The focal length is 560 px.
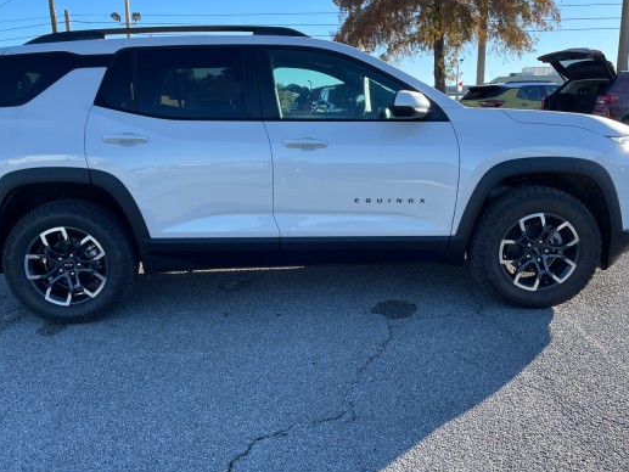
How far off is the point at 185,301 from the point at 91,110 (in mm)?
1589

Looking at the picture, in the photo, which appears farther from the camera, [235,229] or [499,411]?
[235,229]

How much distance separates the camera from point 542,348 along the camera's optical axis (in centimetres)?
349

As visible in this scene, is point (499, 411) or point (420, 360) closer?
point (499, 411)

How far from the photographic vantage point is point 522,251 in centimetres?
398

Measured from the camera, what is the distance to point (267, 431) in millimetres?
2674

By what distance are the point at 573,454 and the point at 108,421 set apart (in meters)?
2.13

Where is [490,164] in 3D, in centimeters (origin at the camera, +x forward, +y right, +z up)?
(377, 116, 47)

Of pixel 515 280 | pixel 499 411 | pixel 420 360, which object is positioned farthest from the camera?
pixel 515 280

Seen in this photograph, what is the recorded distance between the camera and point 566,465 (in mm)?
2440

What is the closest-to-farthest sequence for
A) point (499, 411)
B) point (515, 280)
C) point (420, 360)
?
point (499, 411) < point (420, 360) < point (515, 280)

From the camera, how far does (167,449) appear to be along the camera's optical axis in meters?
2.54

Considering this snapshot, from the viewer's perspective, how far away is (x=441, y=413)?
2823 mm

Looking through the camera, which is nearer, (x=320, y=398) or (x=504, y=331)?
(x=320, y=398)

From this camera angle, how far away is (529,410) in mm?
2837

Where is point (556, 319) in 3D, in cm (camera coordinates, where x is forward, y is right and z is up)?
(392, 163, -56)

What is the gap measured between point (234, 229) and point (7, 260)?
154 cm

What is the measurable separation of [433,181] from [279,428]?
6.28 feet

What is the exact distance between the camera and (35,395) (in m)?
2.98

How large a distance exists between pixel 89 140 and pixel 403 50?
15.7 metres

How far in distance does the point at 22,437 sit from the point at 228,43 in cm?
269

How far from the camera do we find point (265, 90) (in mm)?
3775

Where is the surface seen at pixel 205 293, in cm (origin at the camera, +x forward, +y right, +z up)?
(452, -88, -46)
